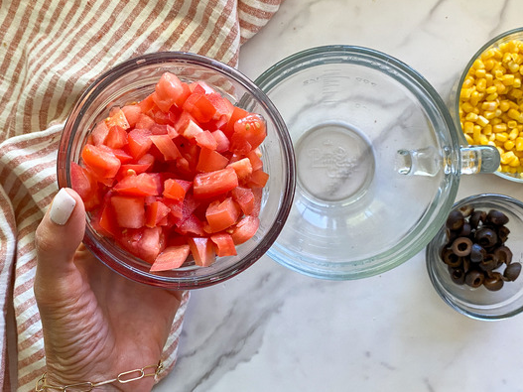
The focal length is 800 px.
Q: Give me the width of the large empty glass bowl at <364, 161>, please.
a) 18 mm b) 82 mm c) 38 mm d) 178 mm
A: d
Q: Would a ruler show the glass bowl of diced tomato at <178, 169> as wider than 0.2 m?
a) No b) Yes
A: a
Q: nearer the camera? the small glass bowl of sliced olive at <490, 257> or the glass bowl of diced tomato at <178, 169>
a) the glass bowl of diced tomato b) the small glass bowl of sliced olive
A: a
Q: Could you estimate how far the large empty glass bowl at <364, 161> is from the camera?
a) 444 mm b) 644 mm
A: b
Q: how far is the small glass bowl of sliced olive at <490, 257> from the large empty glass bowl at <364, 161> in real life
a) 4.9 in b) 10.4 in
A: a
